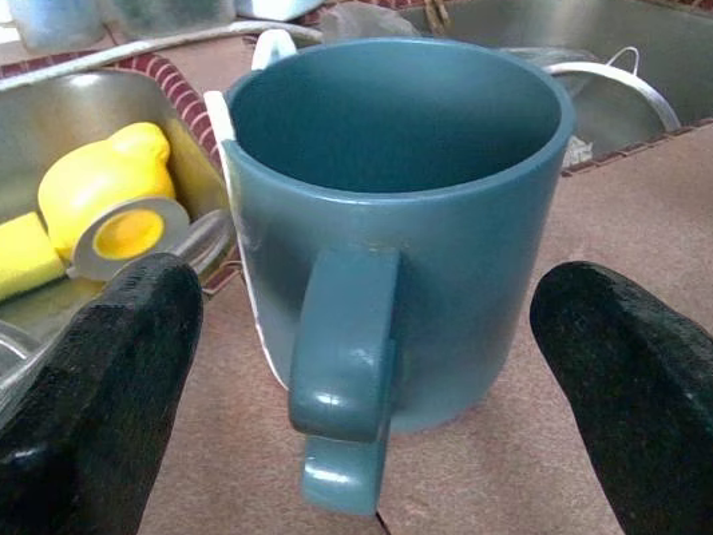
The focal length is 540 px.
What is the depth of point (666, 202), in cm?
24.9
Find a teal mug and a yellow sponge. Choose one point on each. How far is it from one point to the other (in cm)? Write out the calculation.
Teal mug: at (393, 166), depth ≈ 17.7 cm
Yellow sponge: at (10, 260), depth ≈ 43.8 cm
Difference across the image ≈ 28.4 cm
Depth difference = 43.8 - 17.7 = 26.1 cm
Total distance = sqrt(difference across the image^2 + depth difference^2) = sqrt(28.4^2 + 26.1^2) = 38.6 cm
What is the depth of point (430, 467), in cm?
15.5
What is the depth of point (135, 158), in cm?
41.5
